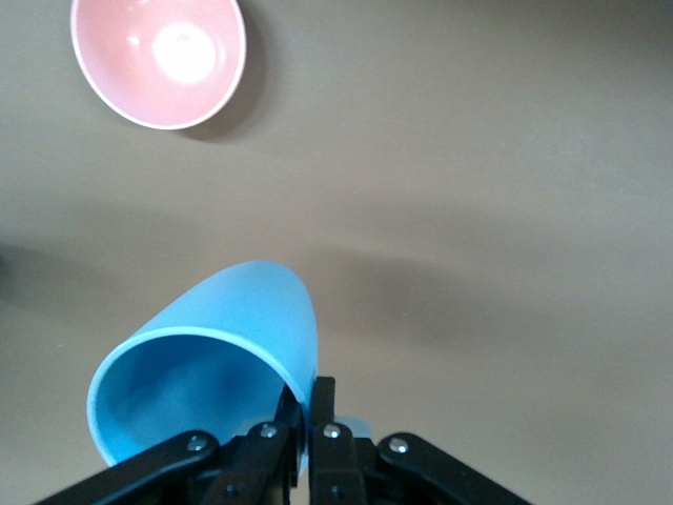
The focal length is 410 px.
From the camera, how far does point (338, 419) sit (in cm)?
44.9

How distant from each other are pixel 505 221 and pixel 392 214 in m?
0.115

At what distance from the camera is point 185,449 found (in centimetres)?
10.6

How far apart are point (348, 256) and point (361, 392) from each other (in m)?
0.167

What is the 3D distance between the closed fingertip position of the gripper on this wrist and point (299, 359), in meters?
0.027

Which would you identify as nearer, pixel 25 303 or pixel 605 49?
pixel 605 49

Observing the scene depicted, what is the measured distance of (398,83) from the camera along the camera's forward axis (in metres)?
0.375

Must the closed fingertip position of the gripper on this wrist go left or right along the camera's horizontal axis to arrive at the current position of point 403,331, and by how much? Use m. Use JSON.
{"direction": "right", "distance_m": 0.081}

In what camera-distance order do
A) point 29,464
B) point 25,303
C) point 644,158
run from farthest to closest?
1. point 29,464
2. point 25,303
3. point 644,158

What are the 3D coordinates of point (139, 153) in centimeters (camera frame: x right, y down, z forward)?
(-19.4, -9.8, 39.3)

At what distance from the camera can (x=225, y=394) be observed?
202mm

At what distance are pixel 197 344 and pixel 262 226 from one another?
217mm

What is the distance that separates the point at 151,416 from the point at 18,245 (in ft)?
1.214

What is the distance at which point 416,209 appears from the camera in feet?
1.341

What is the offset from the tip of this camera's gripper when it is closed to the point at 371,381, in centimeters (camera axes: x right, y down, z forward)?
(4.8, 8.6, 30.3)

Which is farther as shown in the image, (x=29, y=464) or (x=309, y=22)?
(x=29, y=464)

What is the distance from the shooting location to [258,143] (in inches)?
15.38

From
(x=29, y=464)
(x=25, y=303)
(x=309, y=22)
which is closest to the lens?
(x=309, y=22)

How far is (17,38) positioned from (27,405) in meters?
0.399

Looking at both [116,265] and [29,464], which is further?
[29,464]

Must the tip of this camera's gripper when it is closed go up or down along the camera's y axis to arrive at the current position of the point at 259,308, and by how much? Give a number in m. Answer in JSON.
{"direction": "up", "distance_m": 0.039}

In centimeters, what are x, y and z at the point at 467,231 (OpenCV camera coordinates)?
(13.1, -2.3, 41.5)

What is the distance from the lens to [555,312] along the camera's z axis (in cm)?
44.2

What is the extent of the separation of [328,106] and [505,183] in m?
0.188

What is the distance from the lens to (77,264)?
42.6 centimetres

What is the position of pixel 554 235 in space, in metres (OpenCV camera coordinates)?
(0.222, -0.020, 0.416)

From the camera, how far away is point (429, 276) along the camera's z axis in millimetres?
429
